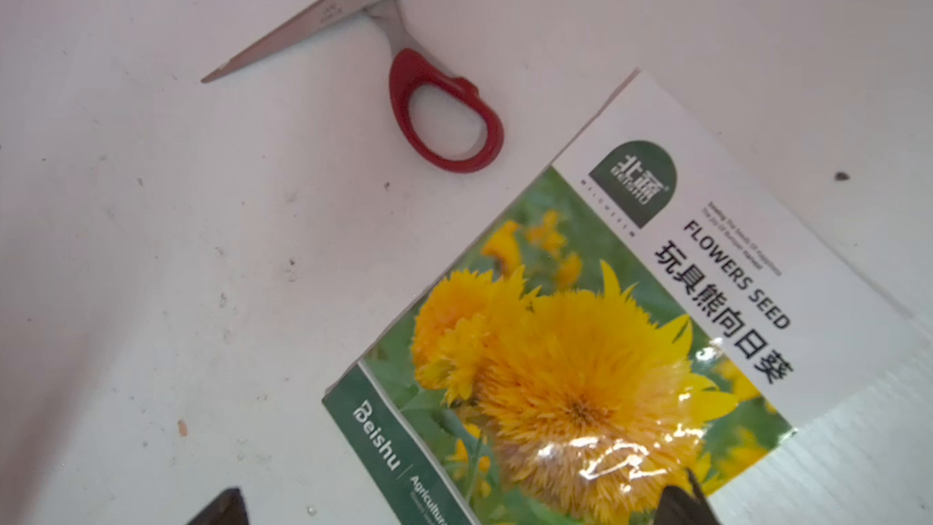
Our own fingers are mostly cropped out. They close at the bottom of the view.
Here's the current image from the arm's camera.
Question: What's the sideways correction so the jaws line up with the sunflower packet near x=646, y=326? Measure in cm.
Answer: right by 6.5cm

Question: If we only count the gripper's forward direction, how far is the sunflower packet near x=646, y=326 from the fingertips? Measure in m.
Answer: approximately 0.069m

